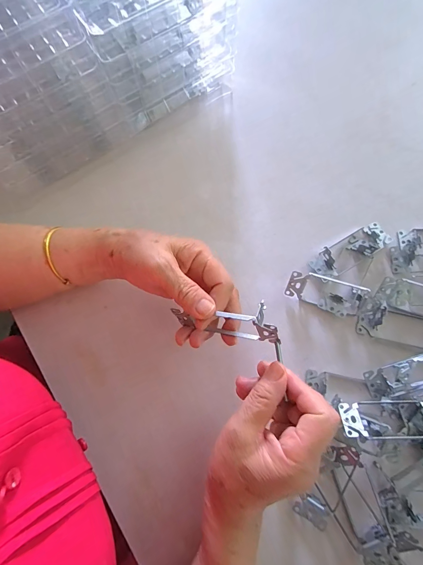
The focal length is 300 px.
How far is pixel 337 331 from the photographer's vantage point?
0.350 meters

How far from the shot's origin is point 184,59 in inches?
14.50

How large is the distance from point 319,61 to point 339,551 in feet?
2.043

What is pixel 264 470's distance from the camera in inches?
8.68

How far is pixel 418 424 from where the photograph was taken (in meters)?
0.319

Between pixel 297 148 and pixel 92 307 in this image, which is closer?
pixel 92 307

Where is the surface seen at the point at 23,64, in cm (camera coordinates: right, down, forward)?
(-17.7, -20.6, 27.9)

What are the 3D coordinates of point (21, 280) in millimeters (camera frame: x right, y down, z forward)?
(-209, -2, 326)

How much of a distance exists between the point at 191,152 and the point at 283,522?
0.456m

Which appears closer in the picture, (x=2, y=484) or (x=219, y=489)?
(x=2, y=484)

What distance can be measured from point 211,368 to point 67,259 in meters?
0.198

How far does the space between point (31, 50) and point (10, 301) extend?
25.6 centimetres

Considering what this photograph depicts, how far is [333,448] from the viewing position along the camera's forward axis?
0.314 m

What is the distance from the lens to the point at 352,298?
1.160ft

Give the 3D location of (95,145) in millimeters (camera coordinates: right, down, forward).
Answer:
(-153, -179, 389)

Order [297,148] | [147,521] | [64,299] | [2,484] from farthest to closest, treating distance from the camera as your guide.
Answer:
1. [297,148]
2. [64,299]
3. [147,521]
4. [2,484]

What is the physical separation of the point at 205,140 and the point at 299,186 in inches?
5.84

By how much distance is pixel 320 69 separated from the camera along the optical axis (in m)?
0.440

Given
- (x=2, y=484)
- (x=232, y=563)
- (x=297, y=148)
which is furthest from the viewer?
(x=297, y=148)

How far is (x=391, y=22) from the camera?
45.8 cm

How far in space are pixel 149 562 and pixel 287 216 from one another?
412 millimetres

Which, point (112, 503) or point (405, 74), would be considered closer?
point (112, 503)

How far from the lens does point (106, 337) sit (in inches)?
14.11
